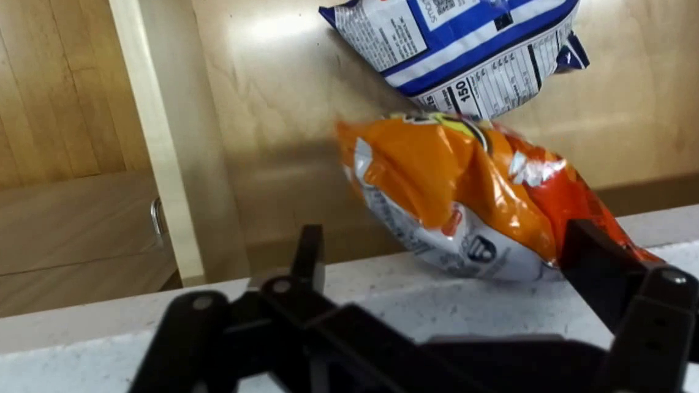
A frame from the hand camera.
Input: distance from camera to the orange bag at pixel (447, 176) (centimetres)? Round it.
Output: 15 centimetres
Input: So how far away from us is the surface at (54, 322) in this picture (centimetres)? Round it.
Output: 19 centimetres
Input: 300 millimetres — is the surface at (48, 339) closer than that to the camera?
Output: yes
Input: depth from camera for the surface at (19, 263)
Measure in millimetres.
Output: 396 millimetres
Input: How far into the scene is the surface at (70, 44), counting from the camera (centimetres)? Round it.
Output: 95 centimetres
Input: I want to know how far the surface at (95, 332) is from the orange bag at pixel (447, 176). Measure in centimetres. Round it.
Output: 15 centimetres
